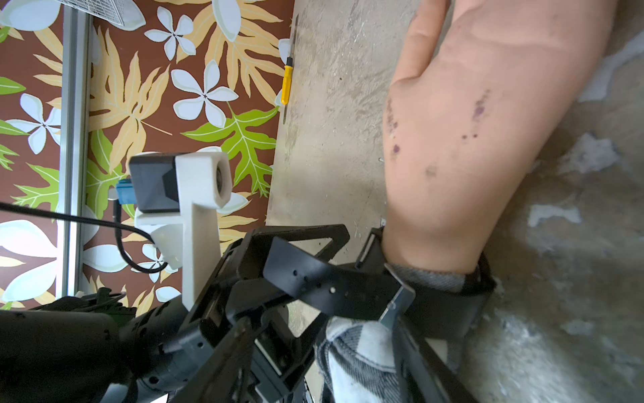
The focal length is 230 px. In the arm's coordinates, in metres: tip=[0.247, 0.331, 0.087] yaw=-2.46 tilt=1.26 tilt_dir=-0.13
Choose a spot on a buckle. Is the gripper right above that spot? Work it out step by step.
Buckle: at (397, 303)
Where the gripper would land: (358, 326)
Gap right in the image ≈ 0.019 m
Gap up in the image ≈ 0.010 m
Image right, in the arm's axes = (cos(yaw), sin(yaw)) = (cos(-2.46), sin(-2.46)) = (-0.777, -0.630)
Image up, in the arm's axes = (-sin(yaw), cos(yaw)) = (0.630, -0.777)
Move = gap right * image right + gap up * image up = 0.019 * (-0.777, -0.630) + 0.010 * (0.630, -0.777) = (-0.008, -0.020) m
Target = tip + move = (0.247, 0.331) + (-0.008, -0.020) = (0.239, 0.311) m
Distance to move = sqrt((-0.008)^2 + (-0.020)^2) = 0.022 m
Lined up (within 0.02 m)? 0.022 >= 0.02, so no
